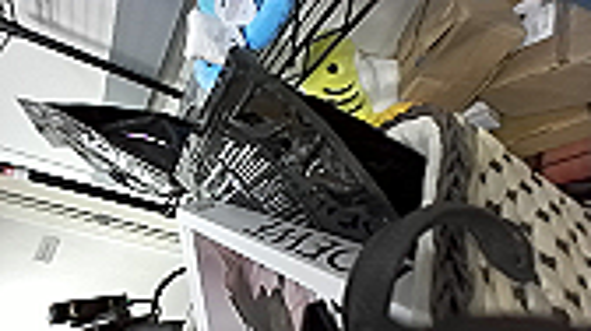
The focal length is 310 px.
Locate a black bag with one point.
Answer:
(290, 160)

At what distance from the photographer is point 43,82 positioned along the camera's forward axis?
897mm

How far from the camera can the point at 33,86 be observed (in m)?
0.916

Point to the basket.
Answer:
(529, 202)

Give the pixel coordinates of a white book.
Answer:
[265, 237]
